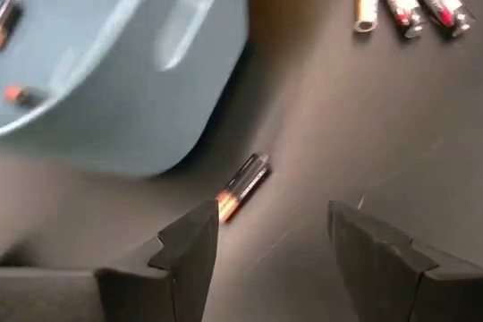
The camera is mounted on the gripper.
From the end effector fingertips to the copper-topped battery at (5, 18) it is 33.3 centimeters.
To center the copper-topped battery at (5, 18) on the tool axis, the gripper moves 24.2 centimeters to the left and 9.3 centimeters up.
